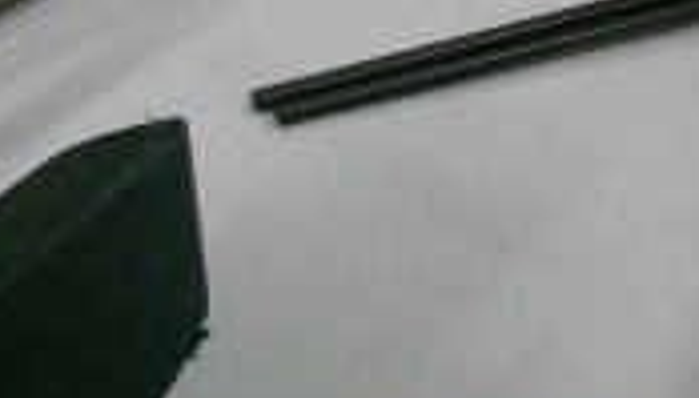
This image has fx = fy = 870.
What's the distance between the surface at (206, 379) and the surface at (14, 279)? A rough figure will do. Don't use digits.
Eighty-six millimetres

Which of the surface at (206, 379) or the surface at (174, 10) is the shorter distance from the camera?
The surface at (206, 379)

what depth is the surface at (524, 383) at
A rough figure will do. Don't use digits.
One hundred forty-eight millimetres

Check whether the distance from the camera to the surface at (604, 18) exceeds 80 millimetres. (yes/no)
Yes

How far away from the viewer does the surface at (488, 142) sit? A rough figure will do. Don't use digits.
One hundred seventy-eight millimetres

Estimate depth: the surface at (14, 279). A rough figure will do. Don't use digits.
Seventy millimetres

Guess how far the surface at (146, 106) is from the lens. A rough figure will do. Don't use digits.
One hundred eighty-nine millimetres

